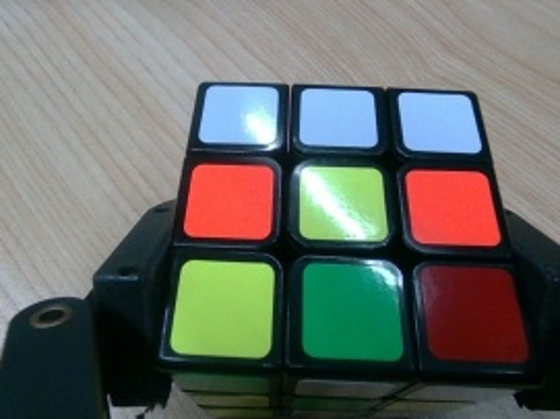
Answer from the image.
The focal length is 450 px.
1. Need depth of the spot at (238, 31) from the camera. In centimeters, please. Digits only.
18
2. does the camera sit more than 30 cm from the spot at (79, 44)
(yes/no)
No.
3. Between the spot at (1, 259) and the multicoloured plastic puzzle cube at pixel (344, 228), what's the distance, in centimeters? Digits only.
11
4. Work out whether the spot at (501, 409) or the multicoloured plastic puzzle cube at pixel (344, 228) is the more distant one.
spot at (501, 409)
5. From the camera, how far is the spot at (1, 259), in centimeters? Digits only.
13
